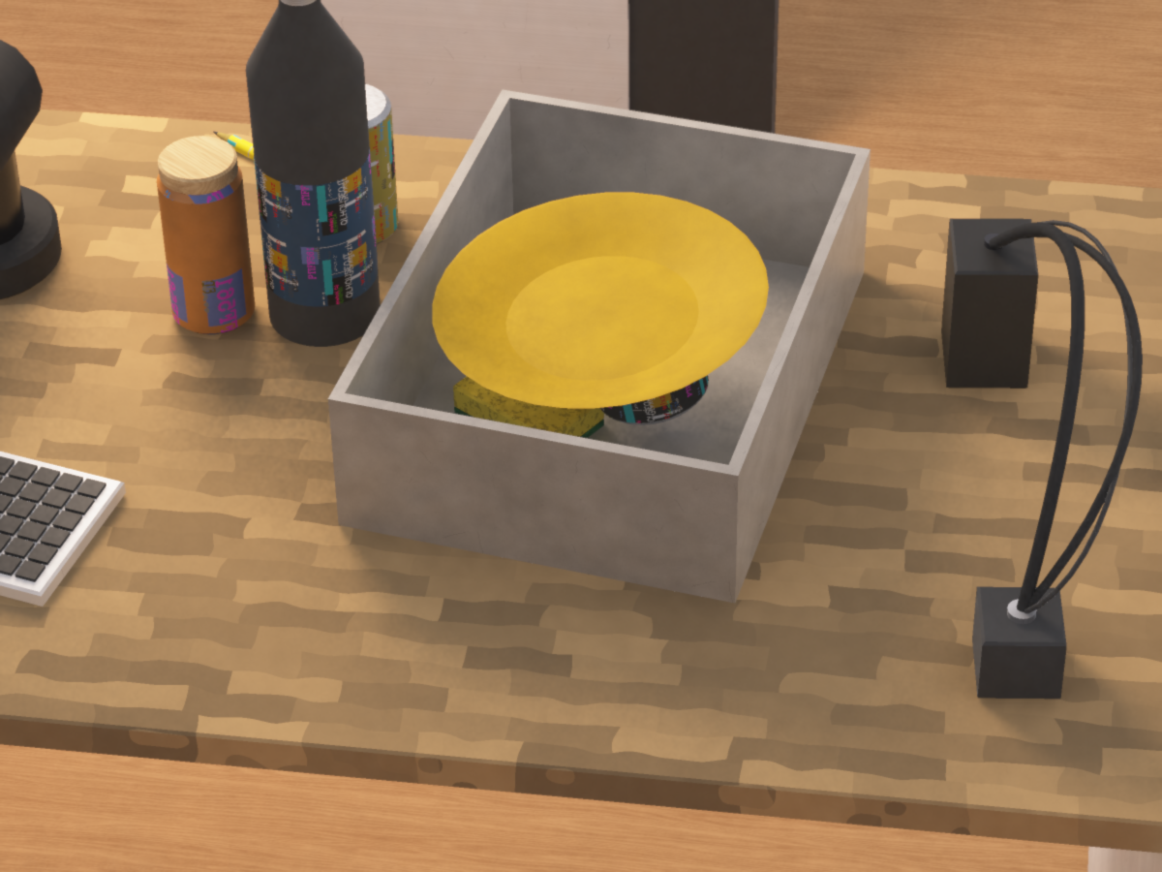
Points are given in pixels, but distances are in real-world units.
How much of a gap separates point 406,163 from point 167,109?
5.088 feet

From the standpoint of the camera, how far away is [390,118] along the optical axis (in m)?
2.604

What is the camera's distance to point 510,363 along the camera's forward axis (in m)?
2.401

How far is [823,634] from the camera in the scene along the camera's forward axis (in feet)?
7.579

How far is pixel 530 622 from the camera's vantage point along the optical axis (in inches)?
91.47

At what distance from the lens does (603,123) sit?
2.597 metres

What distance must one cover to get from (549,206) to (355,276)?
0.524 ft

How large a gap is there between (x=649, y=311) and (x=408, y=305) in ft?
0.588

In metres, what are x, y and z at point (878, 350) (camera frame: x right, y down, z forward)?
(0.231, -0.066, 2.550)

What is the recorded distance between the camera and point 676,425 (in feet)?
8.136

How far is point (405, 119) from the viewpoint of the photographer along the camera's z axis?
413.4 cm

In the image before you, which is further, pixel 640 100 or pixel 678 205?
pixel 640 100

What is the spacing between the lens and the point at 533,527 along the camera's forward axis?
2347mm

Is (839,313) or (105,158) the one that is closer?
(839,313)

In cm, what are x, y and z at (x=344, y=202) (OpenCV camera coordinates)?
(-17.9, -17.6, 248.2)

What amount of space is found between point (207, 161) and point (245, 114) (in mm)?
1750

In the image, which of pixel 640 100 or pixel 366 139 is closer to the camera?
pixel 366 139

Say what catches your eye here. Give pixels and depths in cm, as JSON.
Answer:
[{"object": "jar", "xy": [205, 234], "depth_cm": 250.6}]
